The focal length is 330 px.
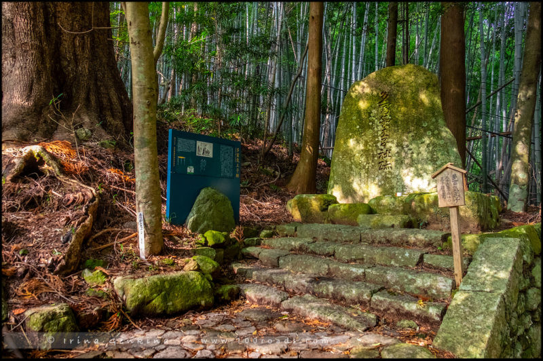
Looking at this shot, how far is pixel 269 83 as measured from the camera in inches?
305

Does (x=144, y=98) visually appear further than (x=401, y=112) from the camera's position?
No

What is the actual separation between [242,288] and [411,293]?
1.55 meters

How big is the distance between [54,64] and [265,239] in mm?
3645

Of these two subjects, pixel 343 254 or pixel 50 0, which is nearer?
pixel 343 254

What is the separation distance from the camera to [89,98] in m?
4.64

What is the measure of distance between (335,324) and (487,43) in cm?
1176

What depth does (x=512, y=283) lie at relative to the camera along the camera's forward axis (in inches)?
100

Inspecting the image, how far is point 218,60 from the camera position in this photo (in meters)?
7.50

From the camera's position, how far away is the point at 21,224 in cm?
289

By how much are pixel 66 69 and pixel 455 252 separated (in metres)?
5.10

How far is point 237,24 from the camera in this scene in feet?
29.3

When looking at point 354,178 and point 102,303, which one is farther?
point 354,178

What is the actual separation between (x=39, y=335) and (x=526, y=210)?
7.31 meters

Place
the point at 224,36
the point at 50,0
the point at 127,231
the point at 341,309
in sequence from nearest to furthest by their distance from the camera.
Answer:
the point at 341,309
the point at 127,231
the point at 50,0
the point at 224,36

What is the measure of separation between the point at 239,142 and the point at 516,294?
3528 millimetres

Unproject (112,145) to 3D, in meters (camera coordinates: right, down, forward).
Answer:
(-2.20, -0.48, 4.52)

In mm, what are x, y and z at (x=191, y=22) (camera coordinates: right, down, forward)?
(-1607, -3193, 6598)

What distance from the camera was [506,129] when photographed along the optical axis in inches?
368

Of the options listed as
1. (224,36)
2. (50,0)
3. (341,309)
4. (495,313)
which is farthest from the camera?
(224,36)

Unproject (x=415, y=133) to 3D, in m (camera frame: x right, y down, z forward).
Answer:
(2.13, -0.70, 4.83)

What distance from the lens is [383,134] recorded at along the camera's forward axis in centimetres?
504

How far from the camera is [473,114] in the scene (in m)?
13.9
